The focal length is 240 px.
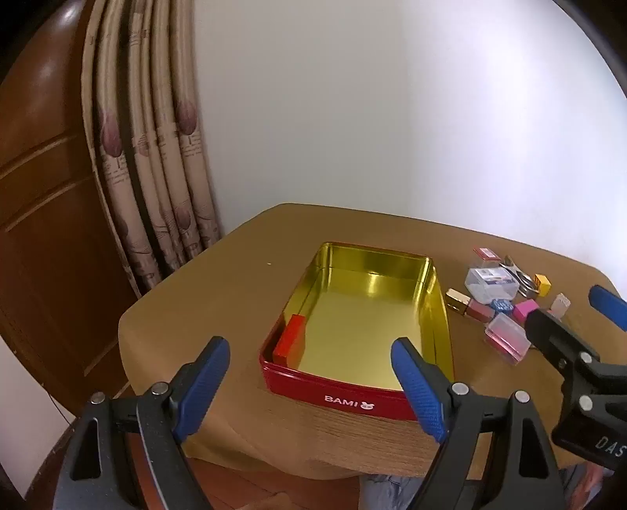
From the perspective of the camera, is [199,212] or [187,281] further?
[199,212]

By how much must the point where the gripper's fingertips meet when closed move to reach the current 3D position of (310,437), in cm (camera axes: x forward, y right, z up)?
(6.2, 0.0, -12.9)

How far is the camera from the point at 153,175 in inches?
25.55

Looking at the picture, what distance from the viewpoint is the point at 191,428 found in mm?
62

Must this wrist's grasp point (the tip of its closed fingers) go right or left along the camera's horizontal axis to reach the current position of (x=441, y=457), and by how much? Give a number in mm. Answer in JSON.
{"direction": "right", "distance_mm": 35}

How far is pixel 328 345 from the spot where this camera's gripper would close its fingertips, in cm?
17.5

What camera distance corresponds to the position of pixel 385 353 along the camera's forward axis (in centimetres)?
27.4

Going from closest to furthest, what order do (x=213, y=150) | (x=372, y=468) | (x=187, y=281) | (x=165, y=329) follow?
1. (x=372, y=468)
2. (x=165, y=329)
3. (x=187, y=281)
4. (x=213, y=150)

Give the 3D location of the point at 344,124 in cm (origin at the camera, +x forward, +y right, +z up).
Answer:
(56.7, 8.9, 39.0)

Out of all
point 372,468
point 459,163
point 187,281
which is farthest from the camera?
point 459,163

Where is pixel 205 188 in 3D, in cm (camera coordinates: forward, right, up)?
(84.1, -41.4, 31.1)

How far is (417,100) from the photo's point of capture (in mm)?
451

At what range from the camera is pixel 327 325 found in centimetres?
32.1

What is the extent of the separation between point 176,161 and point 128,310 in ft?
1.974

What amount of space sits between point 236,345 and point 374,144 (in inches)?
22.54

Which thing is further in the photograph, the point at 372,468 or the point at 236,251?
the point at 236,251

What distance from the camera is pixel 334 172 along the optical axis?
0.657m

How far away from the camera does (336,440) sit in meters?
0.188

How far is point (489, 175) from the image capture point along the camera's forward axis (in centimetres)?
46.6

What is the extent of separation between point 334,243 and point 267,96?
1.816 ft

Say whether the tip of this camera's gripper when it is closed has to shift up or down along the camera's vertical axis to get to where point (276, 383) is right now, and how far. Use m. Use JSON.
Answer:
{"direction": "down", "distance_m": 0.078}

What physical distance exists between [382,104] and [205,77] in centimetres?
64.4

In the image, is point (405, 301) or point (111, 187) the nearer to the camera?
point (405, 301)

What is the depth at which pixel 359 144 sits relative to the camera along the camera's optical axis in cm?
58.4

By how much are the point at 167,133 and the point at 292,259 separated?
667 mm

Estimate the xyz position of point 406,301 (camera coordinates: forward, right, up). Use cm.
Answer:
(34.9, 14.5, -5.1)

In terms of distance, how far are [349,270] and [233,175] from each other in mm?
627
